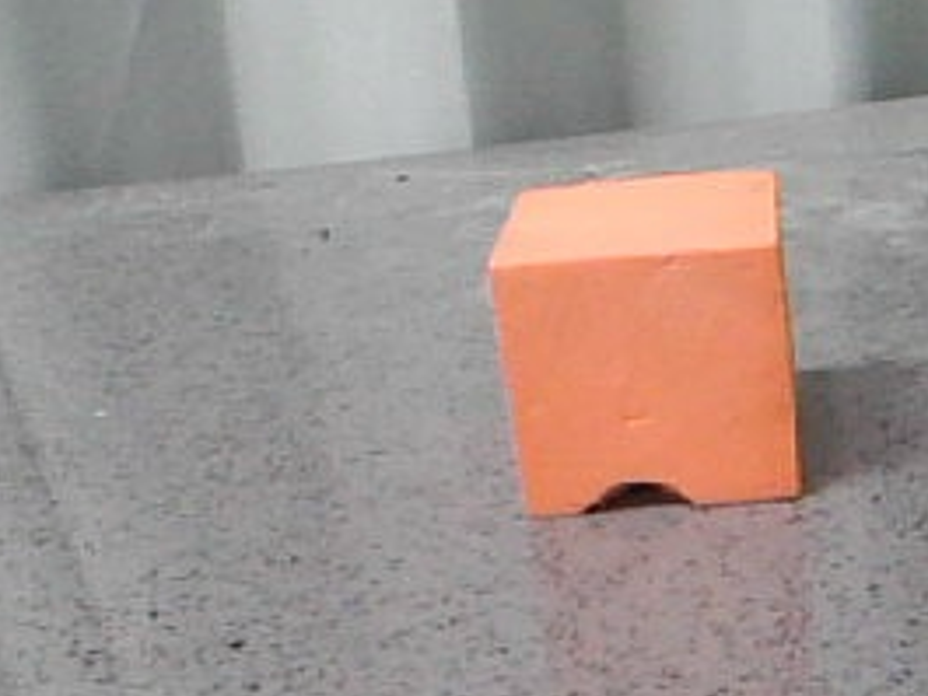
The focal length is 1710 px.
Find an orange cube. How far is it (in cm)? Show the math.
Location: (649, 337)
Edges: (502, 357), (792, 331)
Span in pixels = √((792 - 502)² + (357 - 331)²) = 291 px
Real span ≈ 6.1 cm
Distance from the camera = focal length · real span / span in pixels = 1710 · 6.1 / 291 = 35.8 cm
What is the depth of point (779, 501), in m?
0.373
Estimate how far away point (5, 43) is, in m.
0.714
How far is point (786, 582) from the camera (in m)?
0.340
